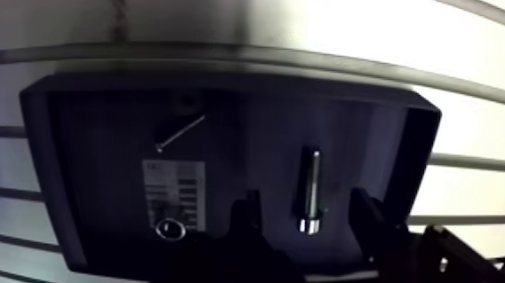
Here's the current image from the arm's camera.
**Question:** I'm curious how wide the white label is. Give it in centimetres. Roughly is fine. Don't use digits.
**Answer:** Four centimetres

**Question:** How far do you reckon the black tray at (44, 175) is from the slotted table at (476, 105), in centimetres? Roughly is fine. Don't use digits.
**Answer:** Twenty-six centimetres

